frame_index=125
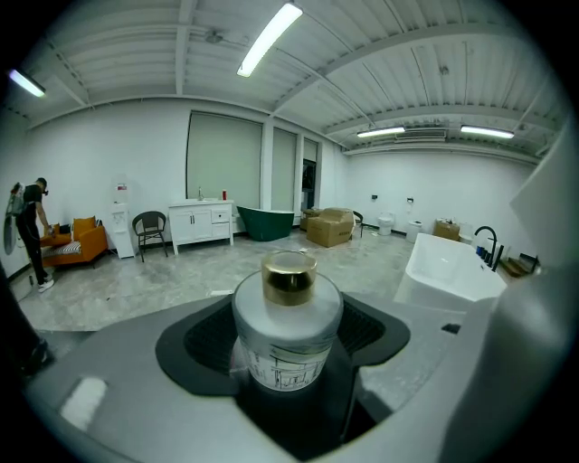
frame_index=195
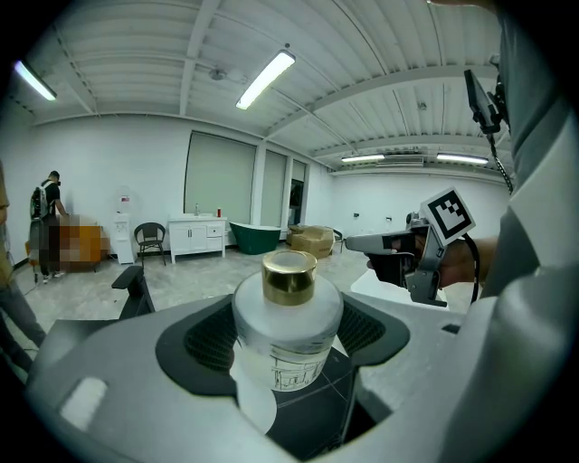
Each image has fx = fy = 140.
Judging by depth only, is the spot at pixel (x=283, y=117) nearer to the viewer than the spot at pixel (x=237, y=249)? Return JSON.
{"value": true}

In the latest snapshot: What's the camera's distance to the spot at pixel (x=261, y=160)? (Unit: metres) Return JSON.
{"value_m": 3.33}

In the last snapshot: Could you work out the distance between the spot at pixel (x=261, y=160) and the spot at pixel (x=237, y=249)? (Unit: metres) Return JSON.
{"value_m": 2.37}

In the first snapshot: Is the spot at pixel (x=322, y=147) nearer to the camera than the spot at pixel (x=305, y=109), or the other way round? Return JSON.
{"value": "spot at pixel (x=305, y=109)"}

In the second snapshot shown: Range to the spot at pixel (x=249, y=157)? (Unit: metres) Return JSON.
{"value_m": 3.20}

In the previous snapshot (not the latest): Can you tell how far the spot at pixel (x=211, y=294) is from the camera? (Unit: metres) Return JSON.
{"value_m": 1.16}

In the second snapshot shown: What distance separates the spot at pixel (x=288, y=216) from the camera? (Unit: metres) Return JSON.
{"value_m": 4.62}

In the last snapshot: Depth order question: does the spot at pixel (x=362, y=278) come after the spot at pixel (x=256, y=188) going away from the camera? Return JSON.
{"value": false}

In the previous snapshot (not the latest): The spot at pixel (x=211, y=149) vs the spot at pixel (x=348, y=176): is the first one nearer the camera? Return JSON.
{"value": true}

